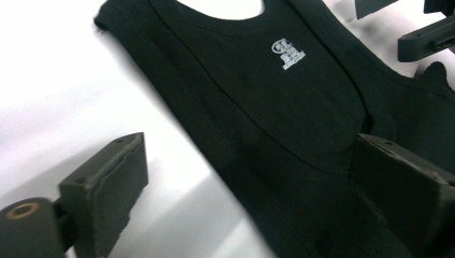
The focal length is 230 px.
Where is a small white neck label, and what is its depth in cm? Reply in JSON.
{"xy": [283, 48], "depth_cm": 18.5}
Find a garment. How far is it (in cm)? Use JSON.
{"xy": [272, 84], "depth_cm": 16.3}
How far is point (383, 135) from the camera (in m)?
0.182
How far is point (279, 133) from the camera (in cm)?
14.6
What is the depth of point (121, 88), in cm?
12.2
